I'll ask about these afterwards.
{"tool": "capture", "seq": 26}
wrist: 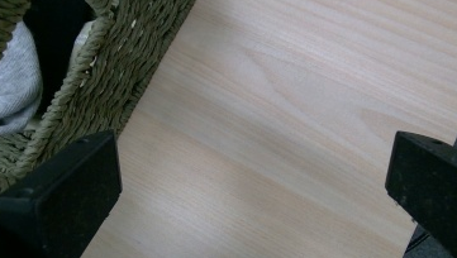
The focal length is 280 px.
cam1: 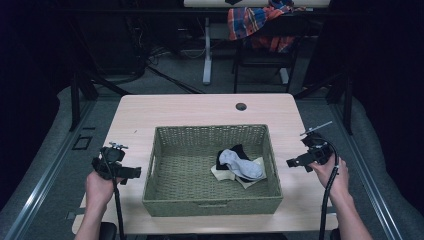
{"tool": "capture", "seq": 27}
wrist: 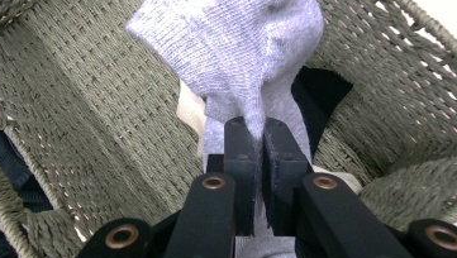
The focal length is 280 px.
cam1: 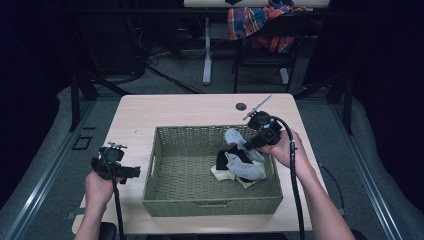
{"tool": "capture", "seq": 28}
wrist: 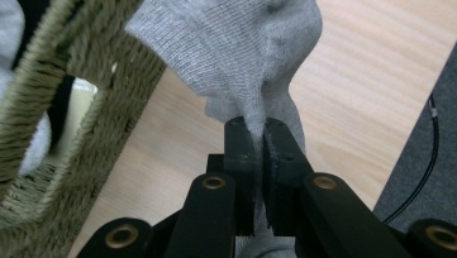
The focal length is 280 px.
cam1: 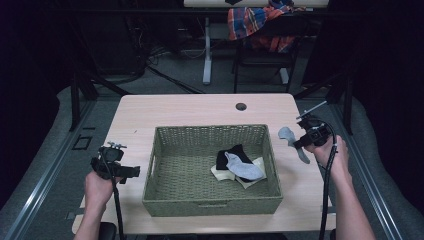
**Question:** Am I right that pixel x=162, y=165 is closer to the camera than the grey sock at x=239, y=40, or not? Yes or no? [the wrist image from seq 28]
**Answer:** No

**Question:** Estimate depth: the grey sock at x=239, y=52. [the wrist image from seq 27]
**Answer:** 8.9 cm

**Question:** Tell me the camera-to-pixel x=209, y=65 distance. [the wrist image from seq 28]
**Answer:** 8.7 cm

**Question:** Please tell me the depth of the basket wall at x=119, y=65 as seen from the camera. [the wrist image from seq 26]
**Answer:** 14.8 cm

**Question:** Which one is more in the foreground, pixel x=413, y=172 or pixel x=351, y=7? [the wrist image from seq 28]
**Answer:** Pixel x=351, y=7

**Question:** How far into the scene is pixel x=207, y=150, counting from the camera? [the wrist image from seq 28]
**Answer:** 21.4 cm

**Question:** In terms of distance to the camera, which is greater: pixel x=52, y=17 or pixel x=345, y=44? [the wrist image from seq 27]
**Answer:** Pixel x=52, y=17

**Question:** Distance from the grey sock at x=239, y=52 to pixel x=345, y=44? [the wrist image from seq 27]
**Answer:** 16.5 cm

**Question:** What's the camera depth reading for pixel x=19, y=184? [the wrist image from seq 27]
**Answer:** 30.1 cm

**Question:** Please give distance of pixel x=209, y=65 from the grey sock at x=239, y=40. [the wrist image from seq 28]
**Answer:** 1.2 cm

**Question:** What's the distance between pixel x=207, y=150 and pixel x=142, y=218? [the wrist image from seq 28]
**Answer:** 7.3 cm

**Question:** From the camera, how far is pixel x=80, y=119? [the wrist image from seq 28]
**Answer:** 19.2 cm

